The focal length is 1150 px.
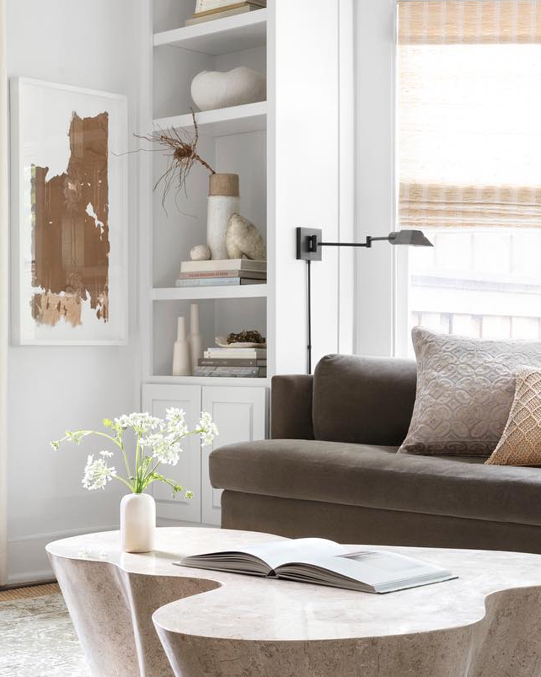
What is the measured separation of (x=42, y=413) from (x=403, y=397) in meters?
1.46

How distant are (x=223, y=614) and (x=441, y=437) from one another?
1821 millimetres

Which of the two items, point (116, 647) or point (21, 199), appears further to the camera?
point (21, 199)

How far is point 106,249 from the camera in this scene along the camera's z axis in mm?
4800

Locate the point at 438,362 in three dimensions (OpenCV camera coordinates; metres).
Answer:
(0.57, 0.08, 3.90)

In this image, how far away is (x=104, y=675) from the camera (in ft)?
8.93

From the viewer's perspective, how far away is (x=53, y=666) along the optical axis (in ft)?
9.98

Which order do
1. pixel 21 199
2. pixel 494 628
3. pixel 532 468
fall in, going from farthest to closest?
1. pixel 21 199
2. pixel 532 468
3. pixel 494 628

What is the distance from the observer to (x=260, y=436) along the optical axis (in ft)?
14.7

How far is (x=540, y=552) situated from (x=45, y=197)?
2432 millimetres

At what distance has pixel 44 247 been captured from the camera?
4.54 m

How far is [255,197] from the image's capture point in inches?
199

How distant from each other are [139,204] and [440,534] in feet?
7.40

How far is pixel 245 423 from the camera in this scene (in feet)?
14.9

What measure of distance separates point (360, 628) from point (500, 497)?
1345 millimetres

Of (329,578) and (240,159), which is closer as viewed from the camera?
(329,578)

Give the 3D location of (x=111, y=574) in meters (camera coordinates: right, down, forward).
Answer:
(-0.36, 0.53, 2.60)

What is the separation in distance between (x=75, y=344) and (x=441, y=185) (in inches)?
65.1

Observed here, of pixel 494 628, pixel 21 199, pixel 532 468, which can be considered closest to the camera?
pixel 494 628

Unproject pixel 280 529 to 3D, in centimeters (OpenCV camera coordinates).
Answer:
(3, 64, 385)

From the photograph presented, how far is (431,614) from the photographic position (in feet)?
6.72

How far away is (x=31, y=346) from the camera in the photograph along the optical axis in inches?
179

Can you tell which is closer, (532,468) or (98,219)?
(532,468)
